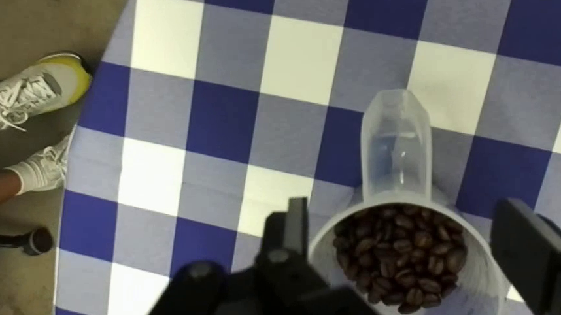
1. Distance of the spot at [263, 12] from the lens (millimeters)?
The spot at [263, 12] sits about 268 millimeters away.
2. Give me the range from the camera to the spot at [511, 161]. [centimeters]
I'd estimate 24.9 centimeters.
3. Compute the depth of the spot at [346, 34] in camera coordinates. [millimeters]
The camera is 259 millimeters from the spot at [346, 34].
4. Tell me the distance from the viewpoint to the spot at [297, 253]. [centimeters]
Around 12.4 centimeters.
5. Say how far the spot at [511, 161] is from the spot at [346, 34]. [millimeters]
approx 112 millimeters
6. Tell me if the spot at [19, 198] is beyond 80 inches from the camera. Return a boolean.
False
